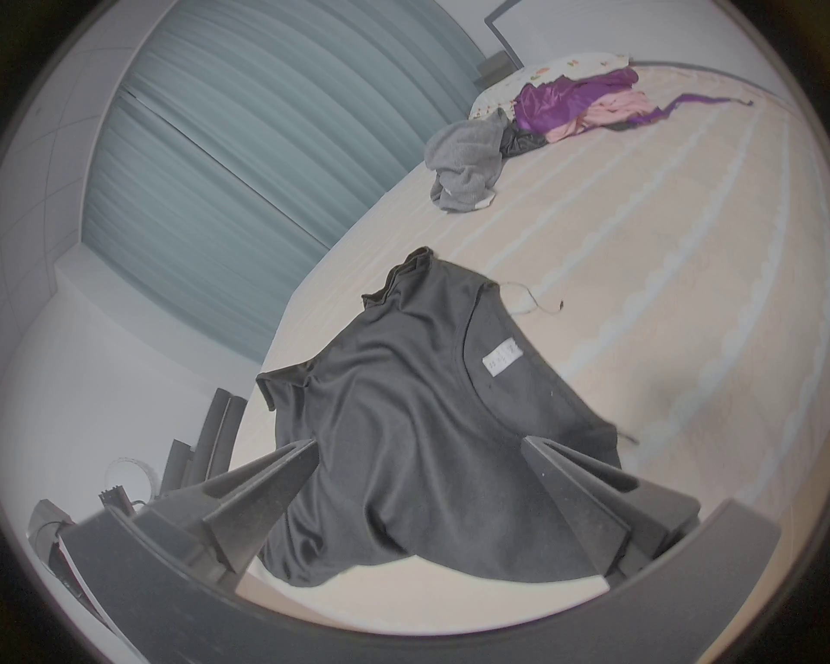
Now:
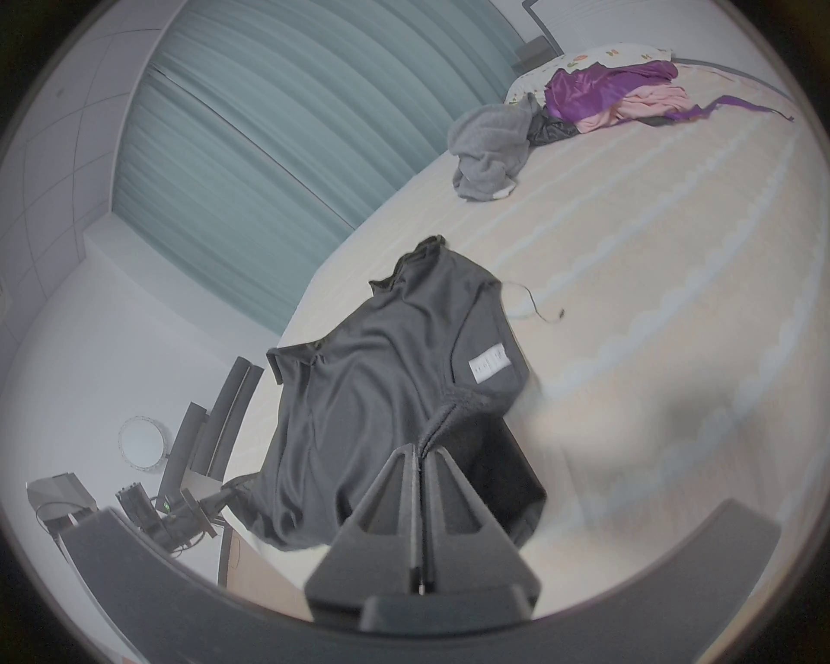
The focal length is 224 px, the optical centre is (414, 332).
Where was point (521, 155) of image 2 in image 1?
[496, 167]
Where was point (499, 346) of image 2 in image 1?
[510, 341]
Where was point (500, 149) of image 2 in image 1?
[477, 162]
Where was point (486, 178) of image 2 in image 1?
[467, 190]
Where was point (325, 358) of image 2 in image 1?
[319, 377]
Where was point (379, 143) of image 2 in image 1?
[349, 162]
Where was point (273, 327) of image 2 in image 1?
[252, 355]
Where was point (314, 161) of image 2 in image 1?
[286, 183]
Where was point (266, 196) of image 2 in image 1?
[238, 219]
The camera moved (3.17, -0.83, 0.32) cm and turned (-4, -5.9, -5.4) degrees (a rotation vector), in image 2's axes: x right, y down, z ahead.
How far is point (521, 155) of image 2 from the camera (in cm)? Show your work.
In image 1: (496, 167)
Lens distortion: too large to triangulate
Depth by eye ≈ 32.1 cm
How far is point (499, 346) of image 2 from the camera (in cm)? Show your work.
In image 1: (510, 341)
Lens distortion: small
With the camera's turn undone = (510, 341) rotated by (4, 5.9, 5.4) degrees = (538, 336)
Disparity in x = 538 - 499 = 39 px
Pixels from centre = 538 - 414 = 124 px
Depth = (focal length * move right - pixels from centre * move ahead) / disparity = (224 * 3.17 - 124 * 0.32) / 39 = (710.08 - 39.68) / 39 = 670.4 / 39 = 17.2 cm
